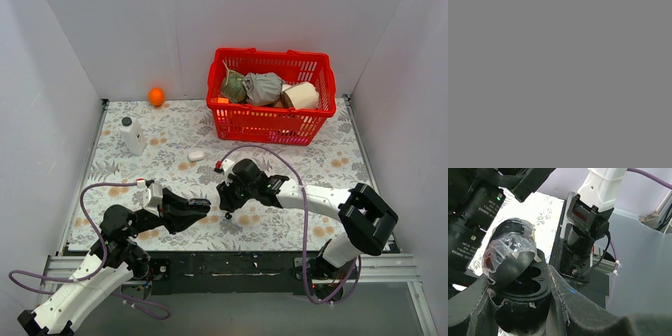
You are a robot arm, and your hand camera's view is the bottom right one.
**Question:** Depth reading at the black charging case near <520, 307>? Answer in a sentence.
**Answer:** The estimated depth of the black charging case near <520, 307> from the camera is 9 cm.

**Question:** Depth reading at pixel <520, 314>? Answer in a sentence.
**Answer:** The estimated depth of pixel <520, 314> from the camera is 9 cm.

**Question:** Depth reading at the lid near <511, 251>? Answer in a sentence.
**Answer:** The estimated depth of the lid near <511, 251> from the camera is 9 cm.

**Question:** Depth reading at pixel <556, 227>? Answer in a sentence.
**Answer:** The estimated depth of pixel <556, 227> from the camera is 66 cm.

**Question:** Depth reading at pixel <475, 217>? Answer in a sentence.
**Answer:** The estimated depth of pixel <475, 217> from the camera is 26 cm.

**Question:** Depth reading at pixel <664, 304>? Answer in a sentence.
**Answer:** The estimated depth of pixel <664, 304> from the camera is 57 cm.

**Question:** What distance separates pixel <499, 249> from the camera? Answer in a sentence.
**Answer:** The distance from the camera to pixel <499, 249> is 9 cm.

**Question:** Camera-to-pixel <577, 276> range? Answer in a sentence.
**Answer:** The picture puts pixel <577, 276> at a depth of 54 cm.

